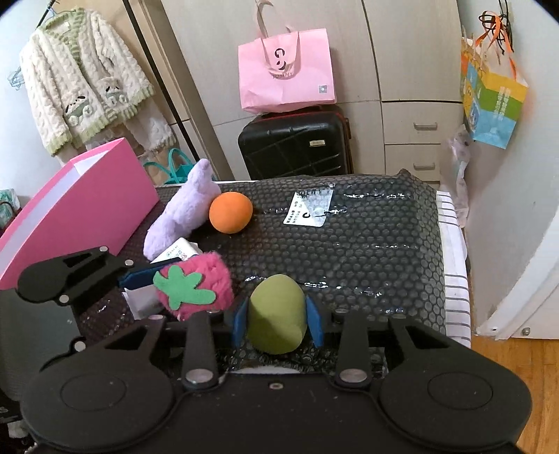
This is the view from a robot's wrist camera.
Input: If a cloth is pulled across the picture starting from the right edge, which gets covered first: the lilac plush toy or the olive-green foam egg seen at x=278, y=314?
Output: the olive-green foam egg
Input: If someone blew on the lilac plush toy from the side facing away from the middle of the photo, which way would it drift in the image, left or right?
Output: right
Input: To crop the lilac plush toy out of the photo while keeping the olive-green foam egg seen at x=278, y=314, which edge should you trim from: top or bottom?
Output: top
